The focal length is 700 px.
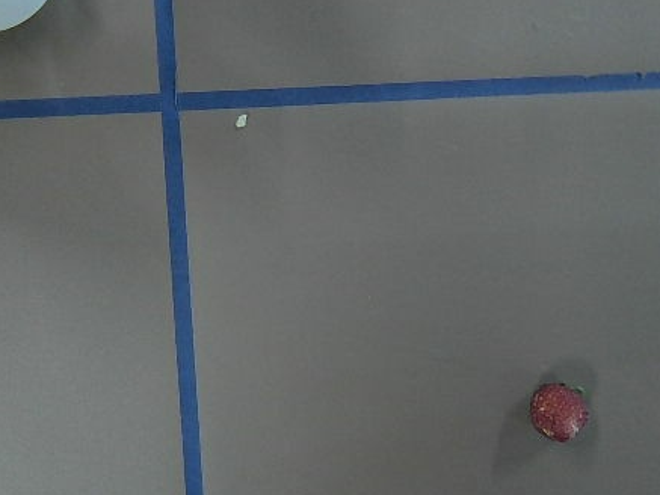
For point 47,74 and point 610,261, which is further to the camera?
point 610,261

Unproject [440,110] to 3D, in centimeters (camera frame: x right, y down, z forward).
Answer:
(6.1, -7.6, 39.8)

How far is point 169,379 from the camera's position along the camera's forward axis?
1.260 ft

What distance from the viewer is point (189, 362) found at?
38.5 centimetres

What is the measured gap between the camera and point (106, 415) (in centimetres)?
38.0

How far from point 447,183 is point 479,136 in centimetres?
3.1

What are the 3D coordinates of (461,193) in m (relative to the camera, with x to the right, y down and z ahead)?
(0.073, -0.030, 0.400)

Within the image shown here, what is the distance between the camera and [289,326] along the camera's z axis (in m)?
0.391

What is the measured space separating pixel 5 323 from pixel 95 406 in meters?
0.067

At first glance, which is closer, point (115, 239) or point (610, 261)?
point (115, 239)

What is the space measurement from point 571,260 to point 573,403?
81mm

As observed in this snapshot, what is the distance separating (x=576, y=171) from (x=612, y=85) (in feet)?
0.170

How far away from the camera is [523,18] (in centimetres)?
40.2

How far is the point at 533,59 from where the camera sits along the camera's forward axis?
403 mm

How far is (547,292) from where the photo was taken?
16.04 inches

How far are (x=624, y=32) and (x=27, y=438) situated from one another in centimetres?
40.2

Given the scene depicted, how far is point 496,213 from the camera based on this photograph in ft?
1.322

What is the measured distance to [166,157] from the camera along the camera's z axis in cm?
38.1

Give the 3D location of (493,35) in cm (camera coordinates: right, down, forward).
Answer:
(9.0, -11.7, 40.0)

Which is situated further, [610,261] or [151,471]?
[610,261]

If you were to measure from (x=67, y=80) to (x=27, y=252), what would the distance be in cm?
9.6
